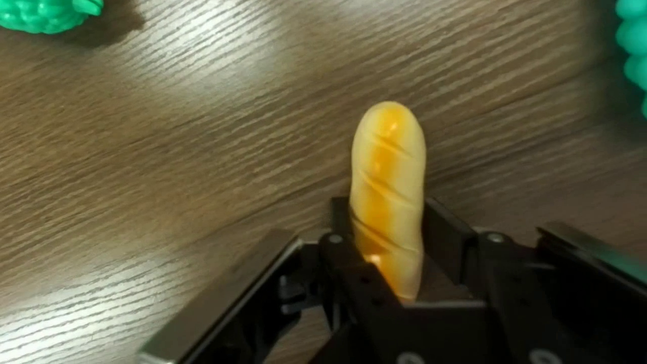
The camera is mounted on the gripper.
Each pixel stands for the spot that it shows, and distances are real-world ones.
Operator: Distance between the spot at pixel (x=181, y=144) and the spot at pixel (x=119, y=149) please
Robot: Around 3.2 centimetres
Operator: how far away is the spot at pixel (x=234, y=75) from the camera in this shot
Robot: Around 16.9 centimetres
Operator: What depth would a depth sensor at the camera report for the spot at pixel (x=119, y=149)?
Robot: Around 18.2 centimetres
Operator: Estimate the camera's range to the spot at pixel (x=285, y=44).
Robot: Around 16.4 centimetres
Operator: When you look at this picture and think about how far things are from the camera, which would you say is nearer, the spot at pixel (x=330, y=239) or the spot at pixel (x=286, y=48)?
Robot: The spot at pixel (x=330, y=239)
Operator: Between the spot at pixel (x=181, y=144) and the spot at pixel (x=420, y=174), which is further from where the shot was taken?
Robot: The spot at pixel (x=181, y=144)
